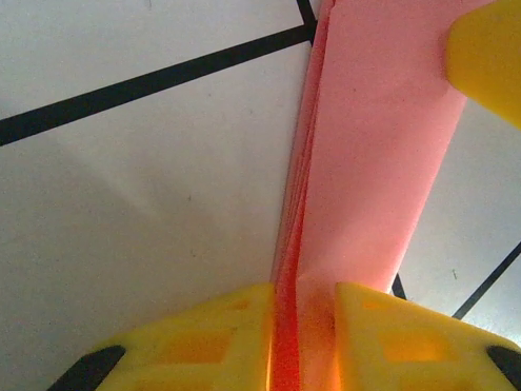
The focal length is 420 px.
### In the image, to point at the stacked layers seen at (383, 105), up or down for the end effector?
Up

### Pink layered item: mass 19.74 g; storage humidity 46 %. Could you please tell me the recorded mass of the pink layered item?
19.74 g

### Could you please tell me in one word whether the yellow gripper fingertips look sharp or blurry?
Blurry

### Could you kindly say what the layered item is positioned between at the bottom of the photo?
Between the two yellow gripper fingers

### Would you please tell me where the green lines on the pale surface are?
The lines are black, not green; they run on both sides of the pink item.

